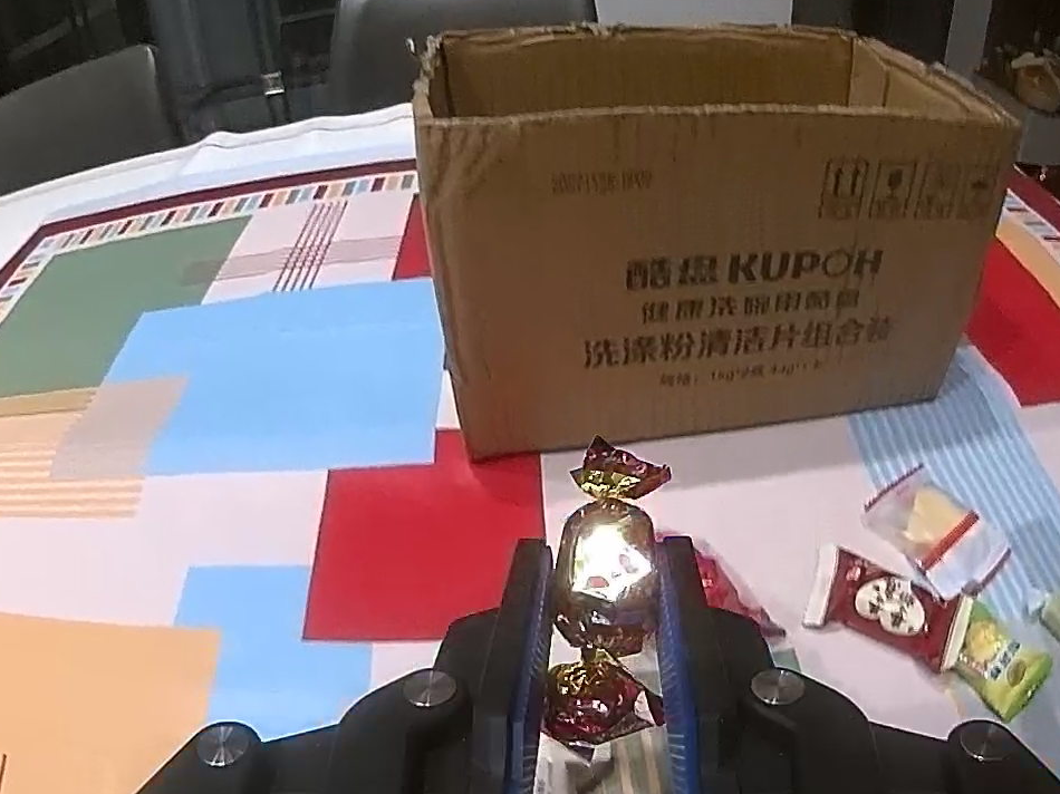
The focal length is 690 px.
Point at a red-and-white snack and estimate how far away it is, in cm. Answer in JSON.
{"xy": [860, 594], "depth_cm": 22.9}
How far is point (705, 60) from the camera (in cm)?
33.0
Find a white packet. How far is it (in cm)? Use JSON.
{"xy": [946, 540], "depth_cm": 25.3}
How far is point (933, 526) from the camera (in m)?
0.258
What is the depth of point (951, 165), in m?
0.228
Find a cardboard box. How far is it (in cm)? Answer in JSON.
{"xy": [680, 228], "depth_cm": 23.3}
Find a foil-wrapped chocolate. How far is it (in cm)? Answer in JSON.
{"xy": [606, 570], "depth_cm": 11.1}
